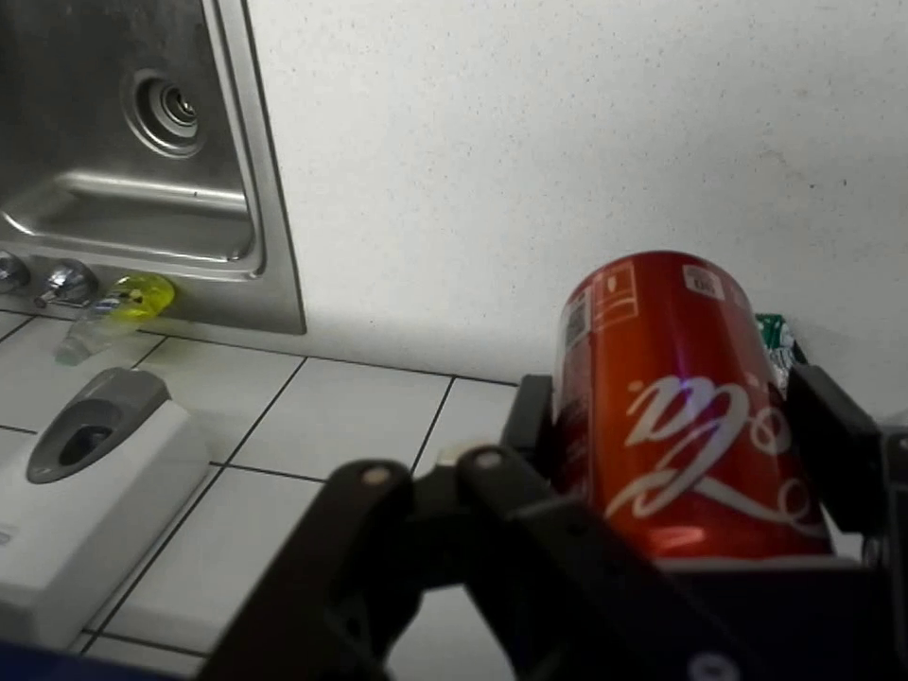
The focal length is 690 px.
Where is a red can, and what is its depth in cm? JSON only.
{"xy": [680, 464], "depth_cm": 12.8}
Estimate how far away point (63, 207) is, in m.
0.933
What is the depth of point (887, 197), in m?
0.669
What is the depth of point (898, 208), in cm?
67.5
